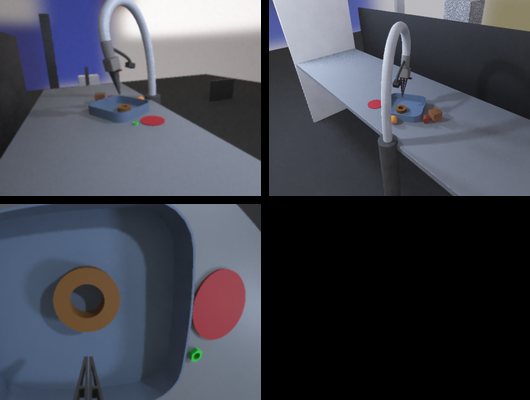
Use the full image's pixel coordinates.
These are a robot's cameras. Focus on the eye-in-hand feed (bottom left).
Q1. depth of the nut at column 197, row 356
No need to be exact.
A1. 244mm

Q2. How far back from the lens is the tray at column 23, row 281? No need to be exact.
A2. 164mm

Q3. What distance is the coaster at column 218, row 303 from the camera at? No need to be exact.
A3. 228mm

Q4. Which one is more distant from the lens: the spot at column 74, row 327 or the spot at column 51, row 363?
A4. The spot at column 51, row 363

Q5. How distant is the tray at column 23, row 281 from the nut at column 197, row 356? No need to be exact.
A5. 230mm

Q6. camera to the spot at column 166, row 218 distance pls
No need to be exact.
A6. 172mm

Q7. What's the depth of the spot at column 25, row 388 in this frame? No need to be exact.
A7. 200mm

